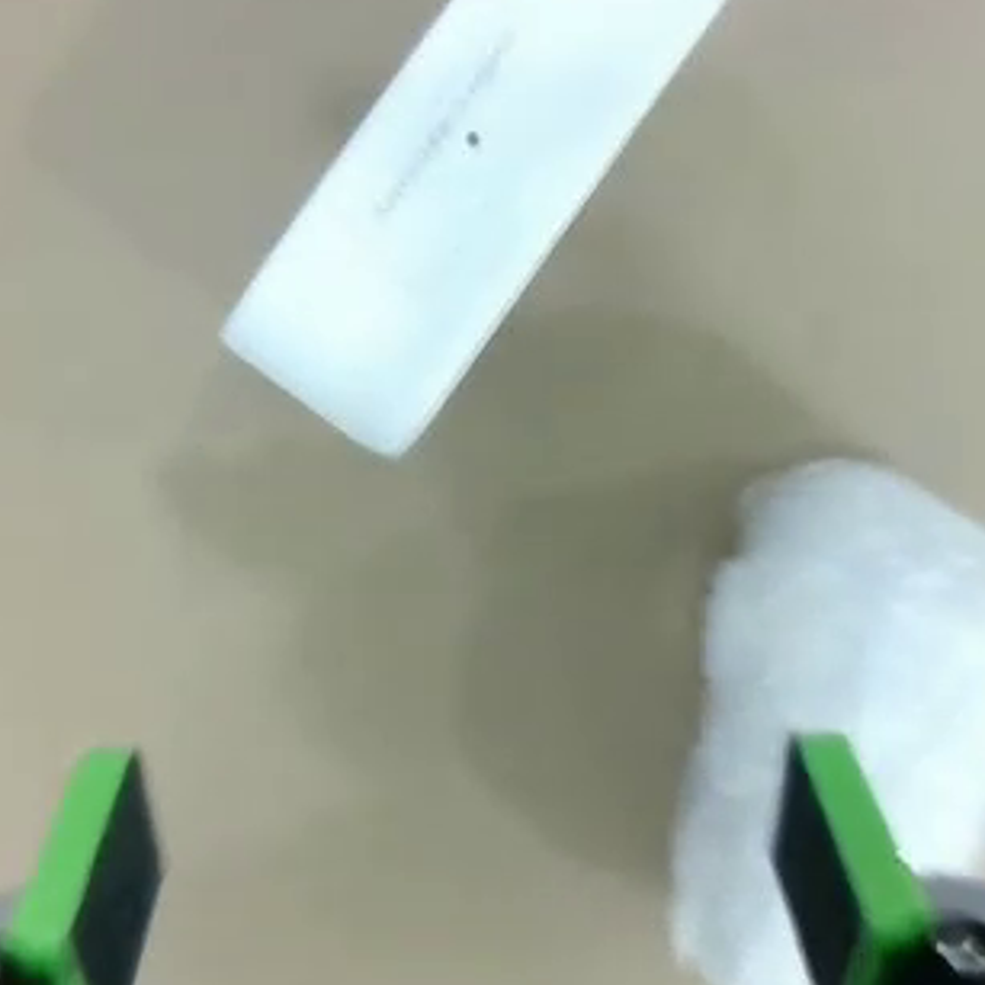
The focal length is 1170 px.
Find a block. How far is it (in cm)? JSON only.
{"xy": [476, 152], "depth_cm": 23.9}
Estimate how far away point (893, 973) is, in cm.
9.4
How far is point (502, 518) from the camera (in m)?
0.330
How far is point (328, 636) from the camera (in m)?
0.332
